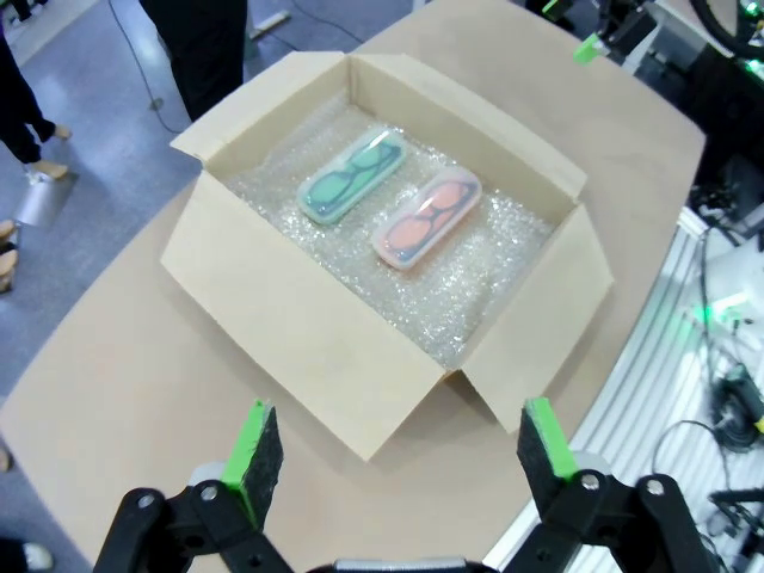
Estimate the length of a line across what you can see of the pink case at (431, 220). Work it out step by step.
Physical size: about 6.2 cm
Edges: (411, 199), (445, 234)
Size in pixels = sqrt((445 - 411)^2 + (234 - 199)^2) = 49 px
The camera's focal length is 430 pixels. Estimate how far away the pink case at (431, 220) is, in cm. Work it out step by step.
Depth = focal length * physical size / size in pixels = 430 * 6.2 / 49 = 54.4 cm
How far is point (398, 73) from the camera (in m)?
0.526
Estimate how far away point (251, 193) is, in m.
0.534
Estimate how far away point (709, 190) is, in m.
1.637
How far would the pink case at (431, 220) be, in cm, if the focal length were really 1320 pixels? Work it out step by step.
Depth = focal length * physical size / size in pixels = 1320 * 6.2 / 49 = 167.0 cm
